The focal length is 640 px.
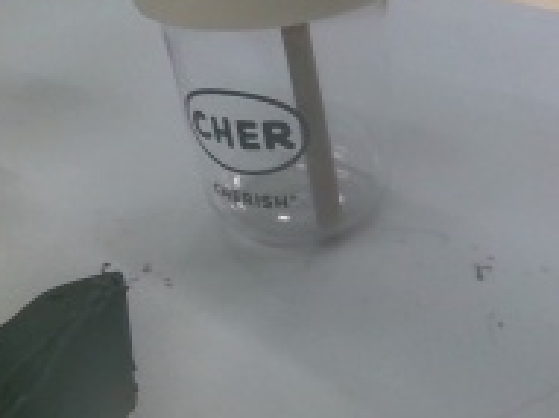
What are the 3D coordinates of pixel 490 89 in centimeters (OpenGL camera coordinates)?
(10.3, 5.9, -30.7)

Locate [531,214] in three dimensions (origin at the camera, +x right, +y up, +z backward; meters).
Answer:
(0.093, -0.002, -0.228)

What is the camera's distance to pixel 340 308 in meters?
0.20

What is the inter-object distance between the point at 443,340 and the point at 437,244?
0.04 metres

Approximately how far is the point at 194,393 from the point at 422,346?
0.225 ft

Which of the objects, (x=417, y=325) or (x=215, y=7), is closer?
(x=215, y=7)

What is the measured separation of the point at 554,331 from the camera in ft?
0.60

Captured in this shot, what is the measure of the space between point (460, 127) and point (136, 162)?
0.481 ft

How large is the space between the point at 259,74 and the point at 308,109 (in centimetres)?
1.8

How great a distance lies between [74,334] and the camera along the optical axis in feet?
0.26

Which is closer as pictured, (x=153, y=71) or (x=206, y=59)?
(x=206, y=59)

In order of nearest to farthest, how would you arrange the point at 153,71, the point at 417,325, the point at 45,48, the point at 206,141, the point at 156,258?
the point at 417,325 < the point at 206,141 < the point at 156,258 < the point at 153,71 < the point at 45,48

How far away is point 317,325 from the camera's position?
0.20m

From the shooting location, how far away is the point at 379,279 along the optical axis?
8.34 inches

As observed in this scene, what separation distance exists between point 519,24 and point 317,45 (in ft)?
0.76

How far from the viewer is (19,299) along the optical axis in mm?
229

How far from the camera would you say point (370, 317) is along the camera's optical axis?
0.651 feet

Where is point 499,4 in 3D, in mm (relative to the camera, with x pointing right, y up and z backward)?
(137, 127, -394)

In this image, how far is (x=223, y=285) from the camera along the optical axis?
22.1 centimetres

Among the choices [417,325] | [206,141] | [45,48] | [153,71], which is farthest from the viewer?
[45,48]

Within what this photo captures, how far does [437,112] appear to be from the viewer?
29.6 cm

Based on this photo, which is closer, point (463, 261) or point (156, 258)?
point (463, 261)

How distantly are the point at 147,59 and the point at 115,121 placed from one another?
7.2cm
